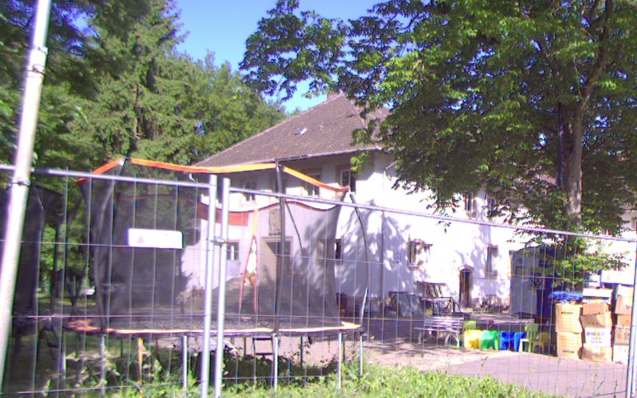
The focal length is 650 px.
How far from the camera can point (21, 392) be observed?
24.9 feet

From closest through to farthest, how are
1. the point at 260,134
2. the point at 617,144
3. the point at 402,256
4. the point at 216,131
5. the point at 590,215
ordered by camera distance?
the point at 590,215 < the point at 617,144 < the point at 402,256 < the point at 260,134 < the point at 216,131

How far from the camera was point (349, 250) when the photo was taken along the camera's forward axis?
3132cm

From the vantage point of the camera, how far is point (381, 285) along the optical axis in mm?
31024

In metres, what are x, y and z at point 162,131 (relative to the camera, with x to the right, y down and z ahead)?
(-7.73, -3.22, 35.71)

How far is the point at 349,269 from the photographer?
31.2m

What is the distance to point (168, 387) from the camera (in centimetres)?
696

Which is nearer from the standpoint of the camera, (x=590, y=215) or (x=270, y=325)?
(x=270, y=325)

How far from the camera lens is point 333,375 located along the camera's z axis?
25.5 ft

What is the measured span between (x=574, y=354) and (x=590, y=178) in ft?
20.6

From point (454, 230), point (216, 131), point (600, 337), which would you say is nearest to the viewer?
point (600, 337)

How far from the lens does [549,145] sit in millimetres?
17223

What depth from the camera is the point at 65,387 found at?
25.7 ft

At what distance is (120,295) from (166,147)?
30.9m

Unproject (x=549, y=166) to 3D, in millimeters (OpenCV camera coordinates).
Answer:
(6385, -933, 17385)

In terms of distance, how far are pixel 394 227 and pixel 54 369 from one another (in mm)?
23567

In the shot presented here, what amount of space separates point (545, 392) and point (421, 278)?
25.9 m

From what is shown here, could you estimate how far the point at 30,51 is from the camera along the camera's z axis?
327 cm

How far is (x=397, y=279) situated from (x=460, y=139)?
17.0m

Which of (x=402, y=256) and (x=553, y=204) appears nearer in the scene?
(x=553, y=204)

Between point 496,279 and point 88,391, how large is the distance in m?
35.0

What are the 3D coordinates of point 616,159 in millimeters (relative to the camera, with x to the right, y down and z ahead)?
(7992, -1099, 16627)

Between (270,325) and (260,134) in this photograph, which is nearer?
(270,325)
